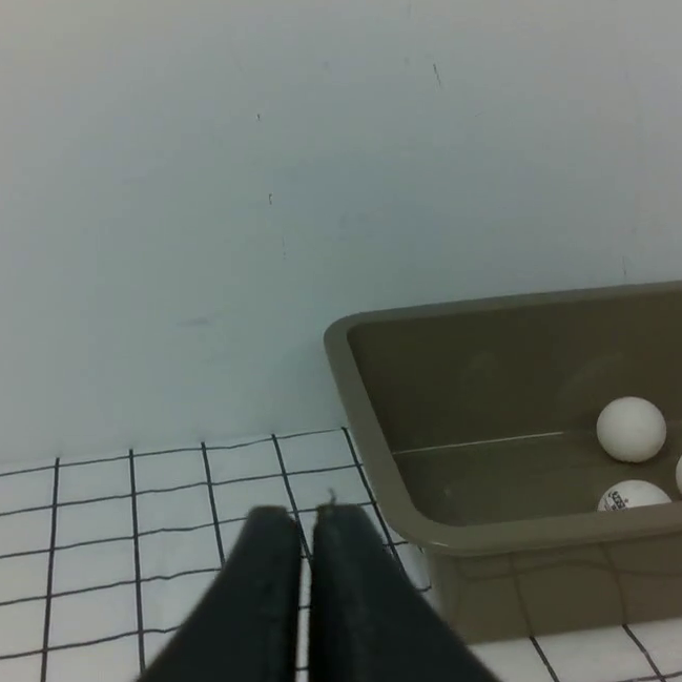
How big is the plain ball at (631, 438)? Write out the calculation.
Real size ≈ 4.0 cm
Endpoints: (631, 397), (631, 461)
Apparent size = 461 - 397 = 64 px
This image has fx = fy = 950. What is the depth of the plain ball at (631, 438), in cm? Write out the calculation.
Distance from the camera = focal length * real size / apparent size = 950 * 4.0 / 64 = 59.4 cm
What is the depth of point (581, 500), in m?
0.575
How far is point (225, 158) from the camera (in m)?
0.558
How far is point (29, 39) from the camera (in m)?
0.514
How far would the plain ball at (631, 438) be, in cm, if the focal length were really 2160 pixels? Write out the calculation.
Distance from the camera = focal length * real size / apparent size = 2160 * 4.0 / 64 = 135.0 cm
